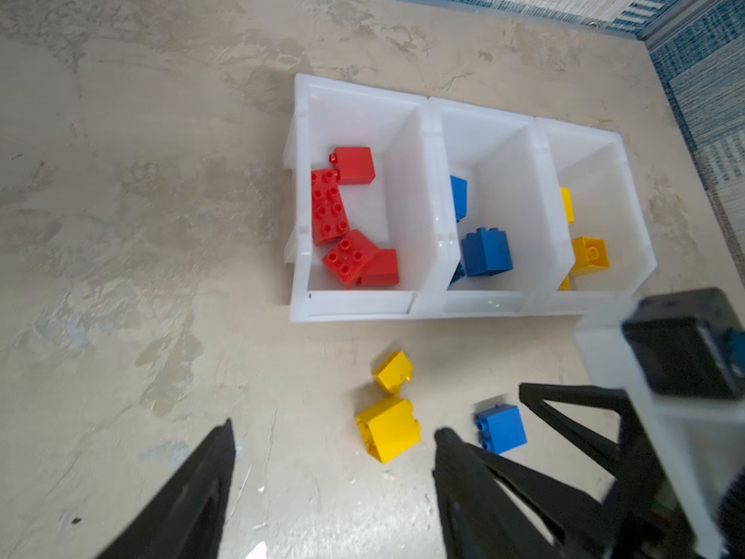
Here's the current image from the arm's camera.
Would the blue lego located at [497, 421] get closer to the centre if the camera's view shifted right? Yes.
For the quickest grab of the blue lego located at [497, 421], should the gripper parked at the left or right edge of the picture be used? Right.
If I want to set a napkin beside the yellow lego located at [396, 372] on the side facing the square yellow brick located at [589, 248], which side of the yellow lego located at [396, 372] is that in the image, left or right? Right.
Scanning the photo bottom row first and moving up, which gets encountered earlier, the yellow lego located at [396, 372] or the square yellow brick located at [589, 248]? The yellow lego.
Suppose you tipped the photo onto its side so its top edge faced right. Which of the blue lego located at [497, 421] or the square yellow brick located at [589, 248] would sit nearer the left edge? The blue lego.
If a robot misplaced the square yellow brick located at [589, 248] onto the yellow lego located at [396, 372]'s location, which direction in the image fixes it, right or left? Right.
